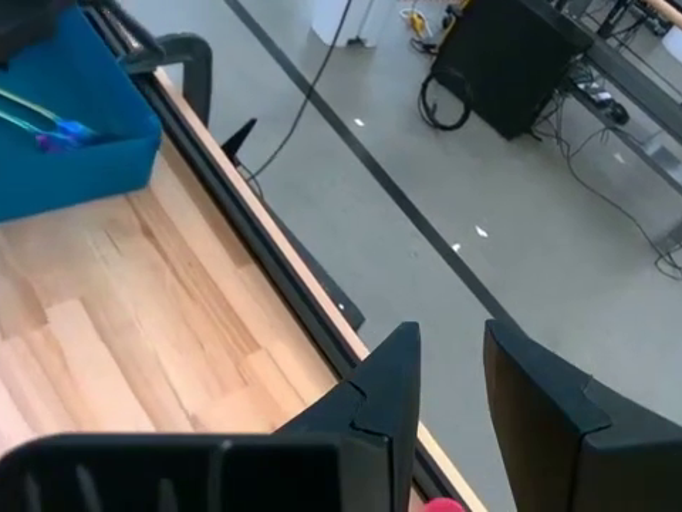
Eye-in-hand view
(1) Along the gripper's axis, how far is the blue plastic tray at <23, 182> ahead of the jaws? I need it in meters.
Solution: 0.239
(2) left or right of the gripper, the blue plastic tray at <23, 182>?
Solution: left
